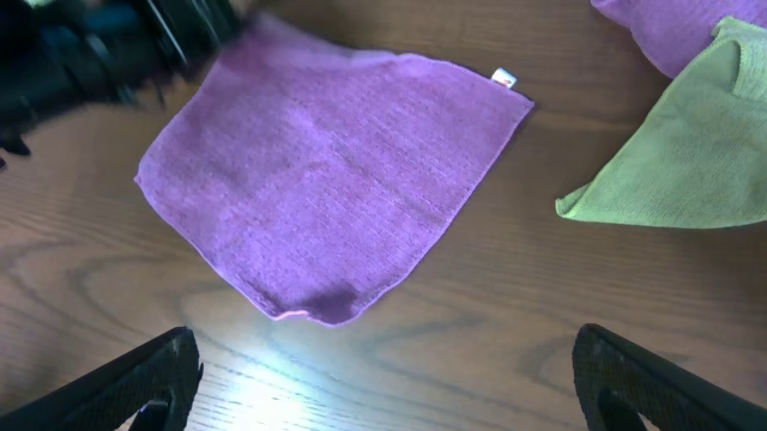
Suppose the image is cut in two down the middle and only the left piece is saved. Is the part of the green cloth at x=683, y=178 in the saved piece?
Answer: No.
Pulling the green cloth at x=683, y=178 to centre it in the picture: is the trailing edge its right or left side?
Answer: Right.
